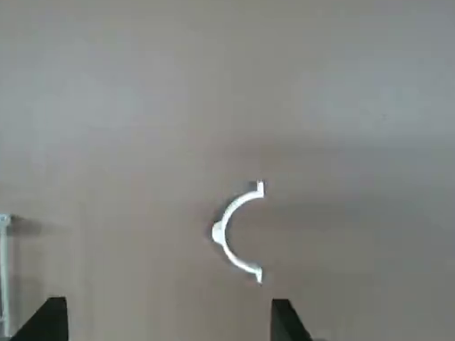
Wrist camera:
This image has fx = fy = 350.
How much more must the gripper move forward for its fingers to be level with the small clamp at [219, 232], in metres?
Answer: 0.353
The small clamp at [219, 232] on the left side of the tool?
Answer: Nope
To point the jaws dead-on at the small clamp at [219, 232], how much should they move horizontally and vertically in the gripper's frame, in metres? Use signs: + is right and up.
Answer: 0.047, -0.055
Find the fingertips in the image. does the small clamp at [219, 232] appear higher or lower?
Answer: Higher
